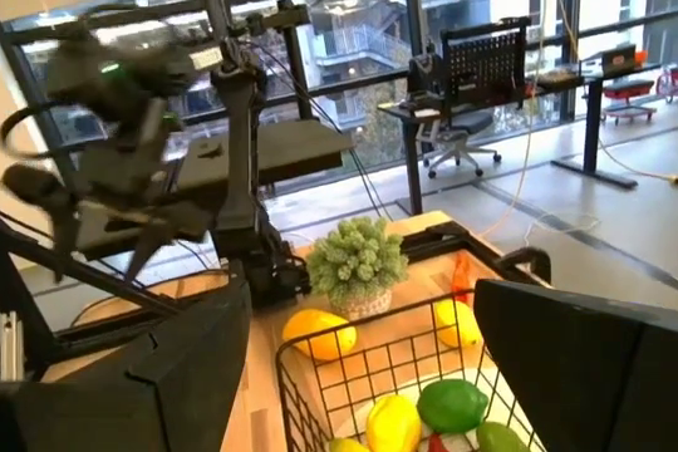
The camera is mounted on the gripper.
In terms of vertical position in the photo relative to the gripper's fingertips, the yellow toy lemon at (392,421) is further down.
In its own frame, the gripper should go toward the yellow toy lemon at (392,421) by 5.1 centimeters to the right and 24.9 centimeters down.
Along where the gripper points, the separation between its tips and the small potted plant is 39.0 centimeters.
